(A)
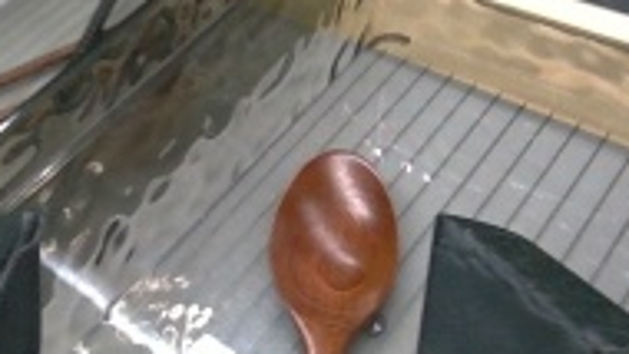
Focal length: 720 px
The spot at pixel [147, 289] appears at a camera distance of 24.5 cm.
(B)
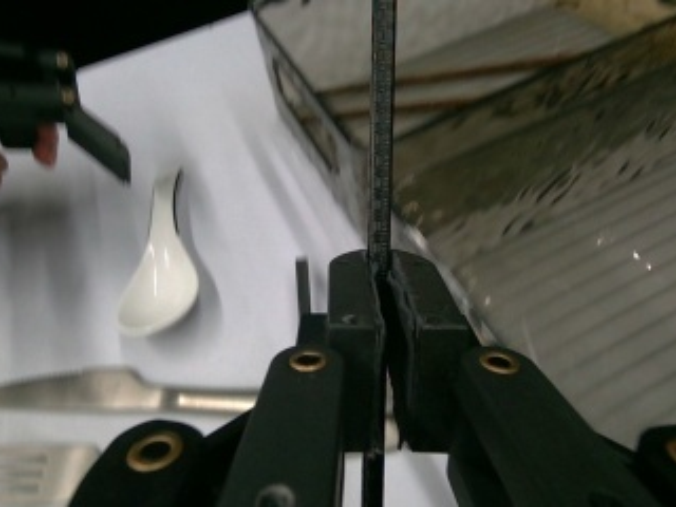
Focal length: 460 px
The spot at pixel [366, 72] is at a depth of 33.9 cm.
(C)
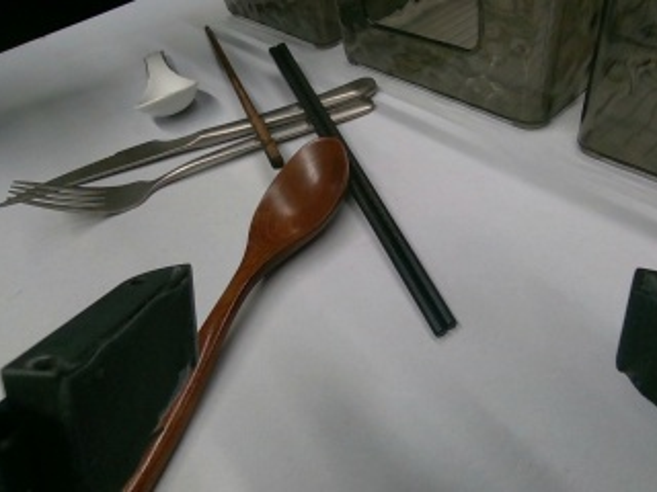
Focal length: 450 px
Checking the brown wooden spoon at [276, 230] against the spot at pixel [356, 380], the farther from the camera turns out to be the brown wooden spoon at [276, 230].
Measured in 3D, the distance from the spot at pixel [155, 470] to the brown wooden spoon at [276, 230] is 9.6 cm.
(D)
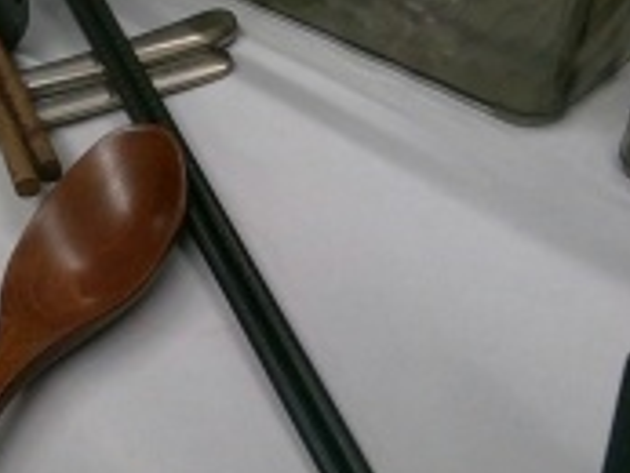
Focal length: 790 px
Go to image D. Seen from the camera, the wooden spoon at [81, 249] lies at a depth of 18.2 cm.
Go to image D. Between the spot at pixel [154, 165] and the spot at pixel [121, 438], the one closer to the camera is the spot at pixel [121, 438].
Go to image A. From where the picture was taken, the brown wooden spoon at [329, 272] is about 23.2 cm away.
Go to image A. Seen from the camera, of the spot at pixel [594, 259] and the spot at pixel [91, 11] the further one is the spot at pixel [91, 11].
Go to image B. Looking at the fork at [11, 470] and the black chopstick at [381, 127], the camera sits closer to the black chopstick.
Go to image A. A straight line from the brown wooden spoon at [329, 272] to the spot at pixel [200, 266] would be 4.9 cm long.
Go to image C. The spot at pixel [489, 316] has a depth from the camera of 15.1 cm.
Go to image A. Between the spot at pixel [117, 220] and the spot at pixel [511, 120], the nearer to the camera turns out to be the spot at pixel [117, 220].
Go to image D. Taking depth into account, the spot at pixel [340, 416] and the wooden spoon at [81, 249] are 7.2 cm apart.
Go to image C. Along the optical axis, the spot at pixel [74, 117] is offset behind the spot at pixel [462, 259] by 16.8 cm.
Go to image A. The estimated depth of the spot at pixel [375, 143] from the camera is 28.7 cm.
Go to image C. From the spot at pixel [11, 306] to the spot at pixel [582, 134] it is 27.0 cm.
